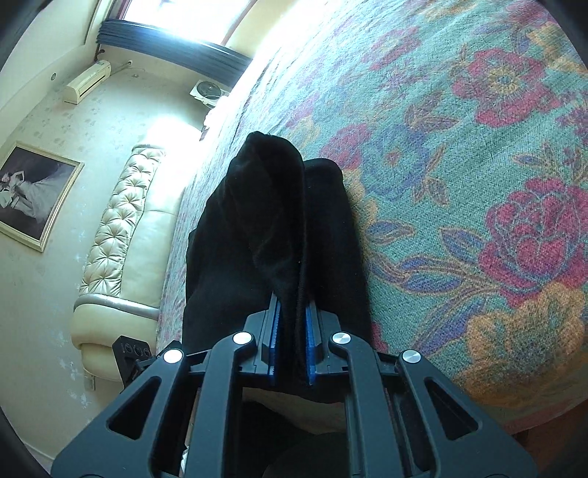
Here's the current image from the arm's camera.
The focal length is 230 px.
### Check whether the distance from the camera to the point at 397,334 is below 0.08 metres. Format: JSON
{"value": false}

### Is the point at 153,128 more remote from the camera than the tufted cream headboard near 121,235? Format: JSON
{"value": true}

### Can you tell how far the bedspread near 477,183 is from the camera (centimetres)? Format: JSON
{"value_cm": 8.1}

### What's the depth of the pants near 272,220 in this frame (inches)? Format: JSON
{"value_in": 5.2}

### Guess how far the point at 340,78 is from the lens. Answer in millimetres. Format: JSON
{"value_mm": 209}

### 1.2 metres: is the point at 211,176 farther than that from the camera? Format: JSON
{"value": false}

